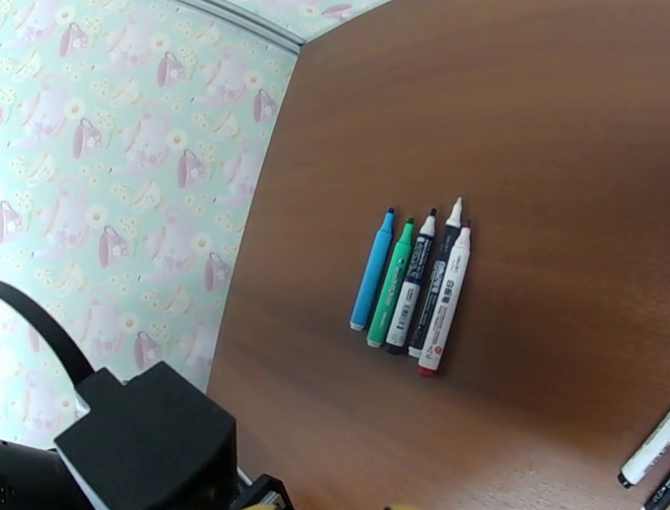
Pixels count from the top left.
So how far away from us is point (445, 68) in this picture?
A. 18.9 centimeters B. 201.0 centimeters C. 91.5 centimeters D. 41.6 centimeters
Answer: D.
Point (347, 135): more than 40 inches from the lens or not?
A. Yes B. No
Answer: B.
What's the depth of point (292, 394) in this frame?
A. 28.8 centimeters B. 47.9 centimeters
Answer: B.
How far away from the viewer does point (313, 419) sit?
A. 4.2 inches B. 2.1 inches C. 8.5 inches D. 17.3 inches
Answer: D.
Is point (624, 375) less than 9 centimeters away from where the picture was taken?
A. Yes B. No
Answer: B.
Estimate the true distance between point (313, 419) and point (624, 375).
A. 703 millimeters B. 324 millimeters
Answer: B.
